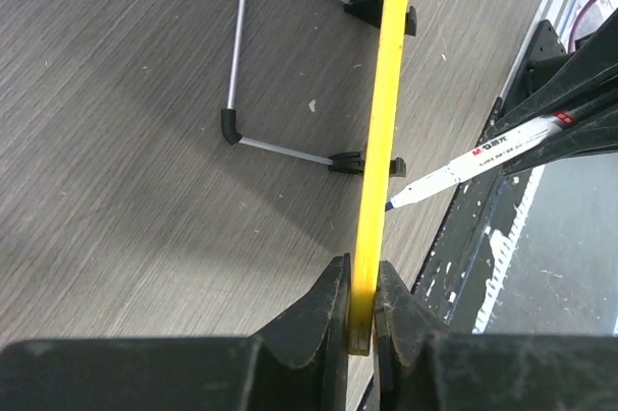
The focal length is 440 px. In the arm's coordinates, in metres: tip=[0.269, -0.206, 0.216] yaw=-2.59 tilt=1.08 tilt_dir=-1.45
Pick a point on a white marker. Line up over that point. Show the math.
White marker: pixel (488, 156)
Where the gripper would land: (185, 251)
Offset right in the image ≈ 0.057 m
Offset up in the image ≈ 0.043 m
Image right, in the arm's axes = (cos(yaw), sin(yaw)) = (cos(-2.59), sin(-2.59)) = (-0.852, -0.524)
Image up, in the arm's axes = (-sin(yaw), cos(yaw)) = (0.524, -0.852)
Move = offset right * image right + offset up * image up = 0.057 * (-0.852, -0.524) + 0.043 * (0.524, -0.852) = (-0.026, -0.067) m
New position = tip + move = (0.269, -0.206) + (-0.026, -0.067) = (0.243, -0.273) m
Distance to move = sqrt((-0.026)^2 + (-0.067)^2) = 0.072 m
Already lined up (within 0.02 m)? 0.072 >= 0.02, so no
